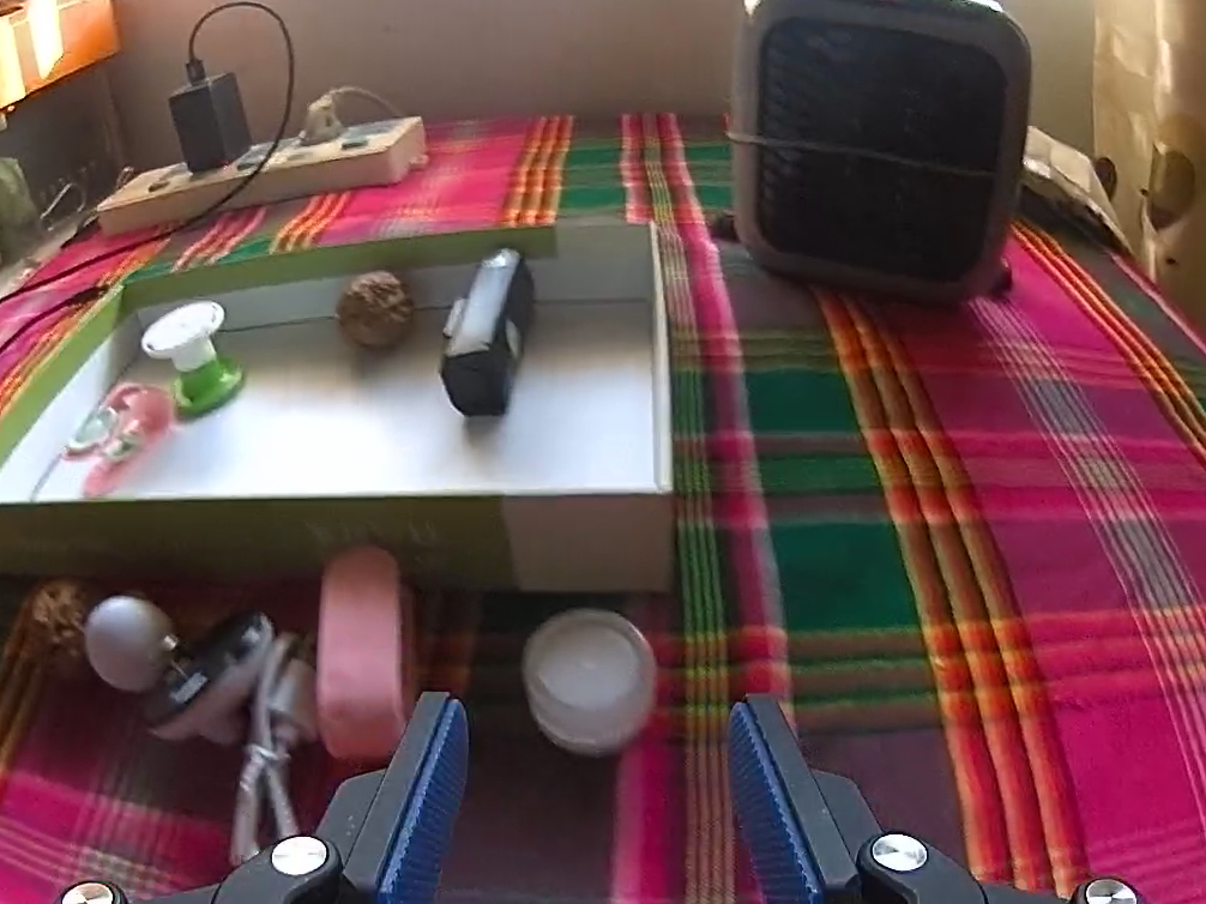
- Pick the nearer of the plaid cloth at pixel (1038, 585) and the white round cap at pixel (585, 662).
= white round cap
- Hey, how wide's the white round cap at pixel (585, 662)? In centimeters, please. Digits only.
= 2.7
